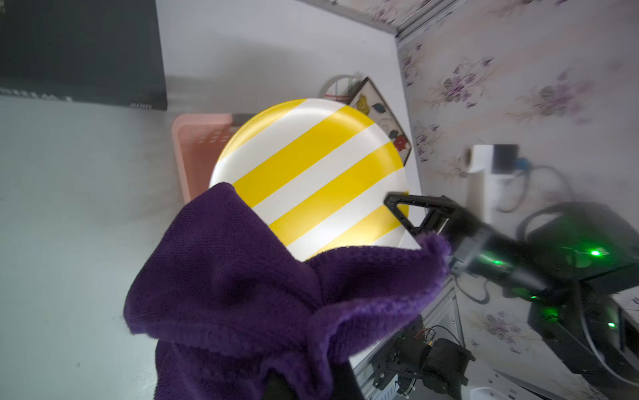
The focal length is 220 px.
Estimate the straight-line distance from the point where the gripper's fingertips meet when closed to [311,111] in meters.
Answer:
0.217

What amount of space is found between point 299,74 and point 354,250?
424mm

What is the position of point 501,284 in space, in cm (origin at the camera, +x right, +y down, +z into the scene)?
(21.4, 9.3, 25.8)

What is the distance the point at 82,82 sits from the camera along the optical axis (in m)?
0.226

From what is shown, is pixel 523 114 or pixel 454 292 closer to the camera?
pixel 523 114

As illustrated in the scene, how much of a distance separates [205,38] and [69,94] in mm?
188

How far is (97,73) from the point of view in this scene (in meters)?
0.233

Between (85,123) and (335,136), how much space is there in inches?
11.27

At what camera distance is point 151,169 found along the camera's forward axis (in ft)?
0.936

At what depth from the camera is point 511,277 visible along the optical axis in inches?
9.81

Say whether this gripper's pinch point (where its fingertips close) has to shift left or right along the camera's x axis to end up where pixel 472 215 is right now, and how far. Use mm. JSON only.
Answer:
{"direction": "right", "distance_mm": 178}

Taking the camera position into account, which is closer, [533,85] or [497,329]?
[533,85]

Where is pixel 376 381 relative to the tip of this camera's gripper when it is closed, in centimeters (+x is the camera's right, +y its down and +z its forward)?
(13.1, 31.9, 38.5)

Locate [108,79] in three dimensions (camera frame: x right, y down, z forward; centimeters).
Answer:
(-22.0, -11.7, 23.8)

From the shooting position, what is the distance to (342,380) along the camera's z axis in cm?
6.0

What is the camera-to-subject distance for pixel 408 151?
585mm

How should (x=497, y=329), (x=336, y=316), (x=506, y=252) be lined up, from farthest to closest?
(x=497, y=329)
(x=506, y=252)
(x=336, y=316)

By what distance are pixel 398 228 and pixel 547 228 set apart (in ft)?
0.514

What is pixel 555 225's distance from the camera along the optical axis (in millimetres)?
239

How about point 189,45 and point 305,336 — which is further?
point 189,45

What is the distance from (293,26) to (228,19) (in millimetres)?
131

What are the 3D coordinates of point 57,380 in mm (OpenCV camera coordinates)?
(-264, 175, 229)

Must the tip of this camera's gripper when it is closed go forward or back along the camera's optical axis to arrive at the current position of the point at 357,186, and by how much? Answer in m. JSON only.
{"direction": "forward", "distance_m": 0.202}

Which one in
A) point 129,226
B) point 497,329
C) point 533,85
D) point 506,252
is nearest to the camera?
point 506,252

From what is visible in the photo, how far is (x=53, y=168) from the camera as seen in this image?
23.7cm

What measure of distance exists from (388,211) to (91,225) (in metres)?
0.358

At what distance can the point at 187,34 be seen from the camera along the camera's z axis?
1.057 feet
